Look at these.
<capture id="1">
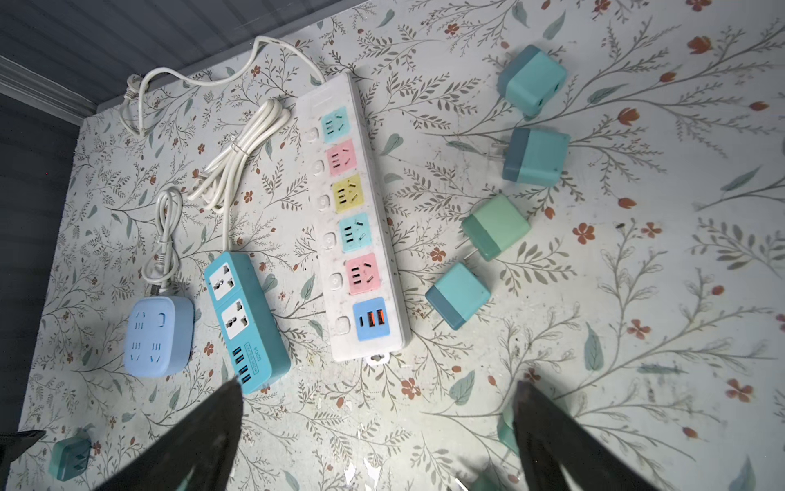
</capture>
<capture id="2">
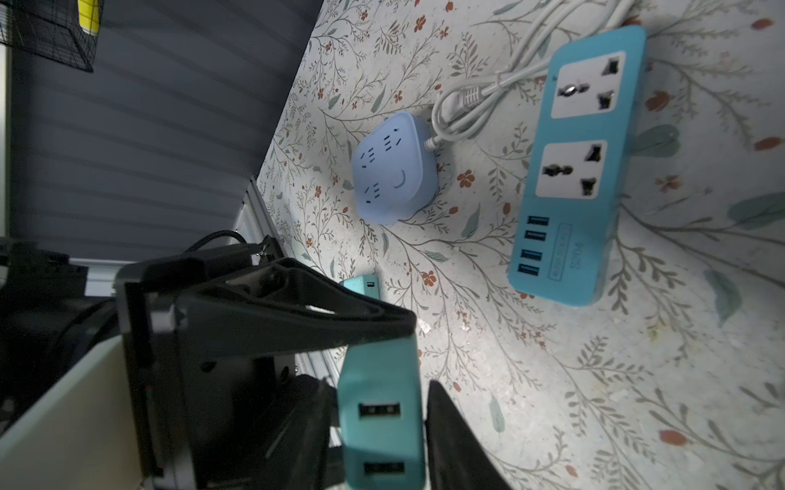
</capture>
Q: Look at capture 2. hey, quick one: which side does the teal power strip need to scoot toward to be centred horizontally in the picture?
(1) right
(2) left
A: (2)
